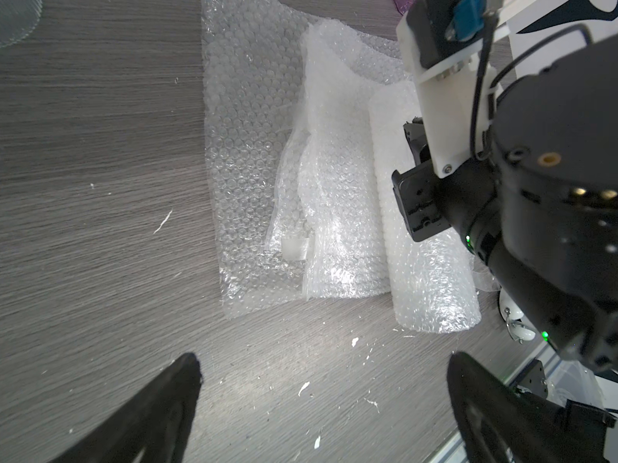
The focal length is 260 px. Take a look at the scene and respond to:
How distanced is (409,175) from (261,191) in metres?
0.153

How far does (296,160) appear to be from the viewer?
0.287 meters

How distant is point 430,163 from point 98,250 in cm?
26.0

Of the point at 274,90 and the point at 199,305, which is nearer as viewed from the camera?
the point at 199,305

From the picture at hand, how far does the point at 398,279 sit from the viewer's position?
289mm

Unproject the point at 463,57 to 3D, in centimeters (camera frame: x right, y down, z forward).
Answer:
(8.1, -8.6, 13.0)

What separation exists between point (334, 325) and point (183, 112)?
0.858ft

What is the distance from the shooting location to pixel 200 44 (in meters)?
0.251

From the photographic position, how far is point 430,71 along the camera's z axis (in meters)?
0.137

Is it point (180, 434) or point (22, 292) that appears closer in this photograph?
point (180, 434)

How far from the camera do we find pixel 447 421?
14.90 inches

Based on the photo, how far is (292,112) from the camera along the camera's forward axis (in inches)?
11.25

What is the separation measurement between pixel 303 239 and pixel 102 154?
18.9cm

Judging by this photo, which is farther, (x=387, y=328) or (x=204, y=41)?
(x=387, y=328)

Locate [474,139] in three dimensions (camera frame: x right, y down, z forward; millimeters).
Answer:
(96, -50, 145)

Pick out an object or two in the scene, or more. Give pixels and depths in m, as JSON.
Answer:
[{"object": "whitish rolled tube", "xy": [426, 272], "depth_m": 0.270}]

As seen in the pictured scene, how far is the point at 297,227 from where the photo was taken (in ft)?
0.925

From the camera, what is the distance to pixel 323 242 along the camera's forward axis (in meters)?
0.289
